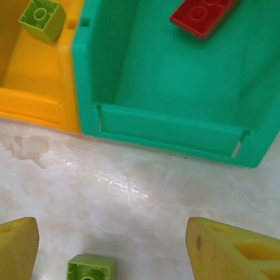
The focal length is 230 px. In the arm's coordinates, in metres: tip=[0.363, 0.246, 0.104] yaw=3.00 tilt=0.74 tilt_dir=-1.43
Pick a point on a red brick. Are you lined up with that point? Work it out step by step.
Red brick: pixel (204, 14)
Spot straight below the gripper: (140, 215)
Gap right in the image ≈ 0.059 m
Gap up in the image ≈ 0.151 m
Image right, in the arm's axes = (cos(yaw), sin(yaw)) = (cos(3.00), sin(3.00)) = (-0.990, 0.141)
Image up, in the arm's axes = (-sin(yaw), cos(yaw)) = (-0.141, -0.990)
Move = gap right * image right + gap up * image up = 0.059 * (-0.990, 0.141) + 0.151 * (-0.141, -0.990) = (-0.080, -0.141) m
Goal = tip + move = (0.363, 0.246) + (-0.080, -0.141) = (0.283, 0.105) m
Distance to move = sqrt((-0.080)^2 + (-0.141)^2) = 0.162 m
Lined up (within 0.02 m)? 0.162 >= 0.02, so no
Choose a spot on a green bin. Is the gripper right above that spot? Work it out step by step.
Green bin: pixel (169, 87)
Spot straight below the gripper: (140, 215)
Gap right in the image ≈ 0.029 m
Gap up in the image ≈ 0.103 m
Image right, in the arm's axes = (cos(yaw), sin(yaw)) = (cos(3.00), sin(3.00)) = (-0.990, 0.141)
Image up, in the arm's axes = (-sin(yaw), cos(yaw)) = (-0.141, -0.990)
Move = gap right * image right + gap up * image up = 0.029 * (-0.990, 0.141) + 0.103 * (-0.141, -0.990) = (-0.043, -0.098) m
Goal = tip + move = (0.363, 0.246) + (-0.043, -0.098) = (0.320, 0.148) m
Distance to move = sqrt((-0.043)^2 + (-0.098)^2) = 0.107 m
Lined up (within 0.02 m)? 0.107 >= 0.02, so no
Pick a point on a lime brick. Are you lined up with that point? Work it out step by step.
Lime brick: pixel (43, 18)
Spot straight below the gripper: (140, 215)
Gap right in the image ≈ -0.079 m
Gap up in the image ≈ 0.175 m
Image right, in the arm's axes = (cos(yaw), sin(yaw)) = (cos(3.00), sin(3.00)) = (-0.990, 0.141)
Image up, in the arm's axes = (-sin(yaw), cos(yaw)) = (-0.141, -0.990)
Move = gap right * image right + gap up * image up = -0.079 * (-0.990, 0.141) + 0.175 * (-0.141, -0.990) = (0.054, -0.184) m
Goal = tip + move = (0.363, 0.246) + (0.054, -0.184) = (0.417, 0.062) m
Distance to move = sqrt(0.054^2 + (-0.184)^2) = 0.192 m
Lined up (within 0.02 m)? 0.192 >= 0.02, so no
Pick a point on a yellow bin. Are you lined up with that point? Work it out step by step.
Yellow bin: pixel (12, 70)
Spot straight below the gripper: (140, 215)
Gap right in the image ≈ -0.125 m
Gap up in the image ≈ 0.141 m
Image right, in the arm's axes = (cos(yaw), sin(yaw)) = (cos(3.00), sin(3.00)) = (-0.990, 0.141)
Image up, in the arm's axes = (-sin(yaw), cos(yaw)) = (-0.141, -0.990)
Move = gap right * image right + gap up * image up = -0.125 * (-0.990, 0.141) + 0.141 * (-0.141, -0.990) = (0.104, -0.157) m
Goal = tip + move = (0.363, 0.246) + (0.104, -0.157) = (0.467, 0.089) m
Distance to move = sqrt(0.104^2 + (-0.157)^2) = 0.188 m
Lined up (within 0.02 m)? 0.188 >= 0.02, so no
